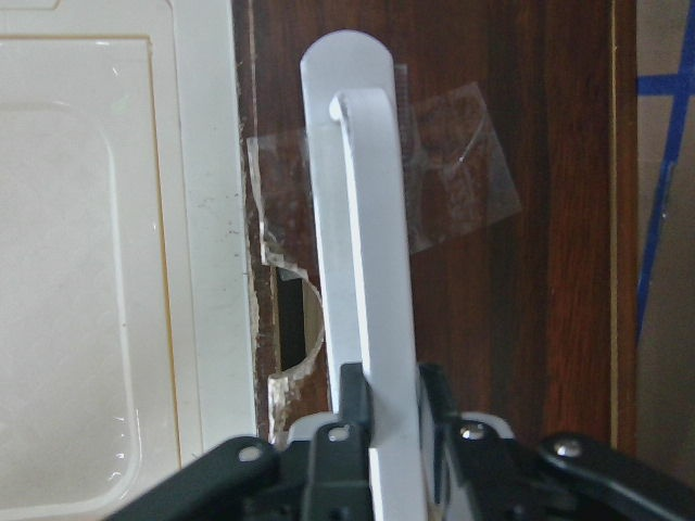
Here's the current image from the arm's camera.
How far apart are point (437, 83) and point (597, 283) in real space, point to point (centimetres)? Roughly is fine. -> 14 cm
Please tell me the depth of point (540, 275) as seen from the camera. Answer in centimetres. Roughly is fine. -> 27 cm
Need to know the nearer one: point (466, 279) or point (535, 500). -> point (535, 500)
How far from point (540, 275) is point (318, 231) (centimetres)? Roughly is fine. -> 15 cm
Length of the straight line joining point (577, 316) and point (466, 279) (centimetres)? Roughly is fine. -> 7 cm
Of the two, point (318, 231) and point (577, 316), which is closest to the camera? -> point (318, 231)
